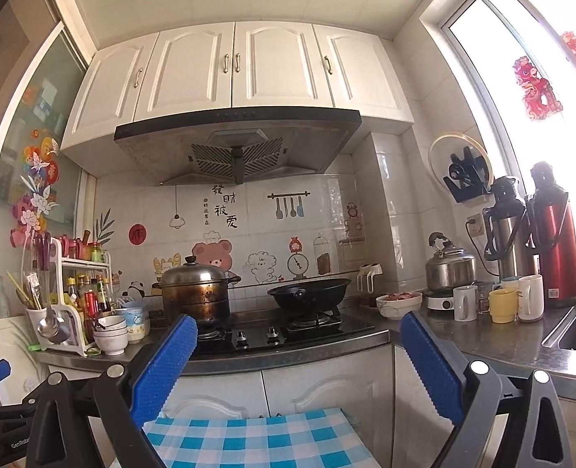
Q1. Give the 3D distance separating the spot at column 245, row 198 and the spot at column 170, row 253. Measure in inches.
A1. I'd say 18.2 inches.

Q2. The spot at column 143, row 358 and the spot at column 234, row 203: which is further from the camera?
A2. I'd go with the spot at column 234, row 203.

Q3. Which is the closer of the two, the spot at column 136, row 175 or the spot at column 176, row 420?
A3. The spot at column 176, row 420 is the nearer one.

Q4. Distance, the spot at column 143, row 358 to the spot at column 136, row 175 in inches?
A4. I get 54.8 inches.

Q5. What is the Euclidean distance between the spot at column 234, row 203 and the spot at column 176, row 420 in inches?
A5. Close to 38.7 inches.

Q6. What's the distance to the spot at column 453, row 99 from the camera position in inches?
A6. It's about 34.3 inches away.

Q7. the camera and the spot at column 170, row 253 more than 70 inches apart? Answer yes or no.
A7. no

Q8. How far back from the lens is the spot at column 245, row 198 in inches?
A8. Around 49.2 inches.

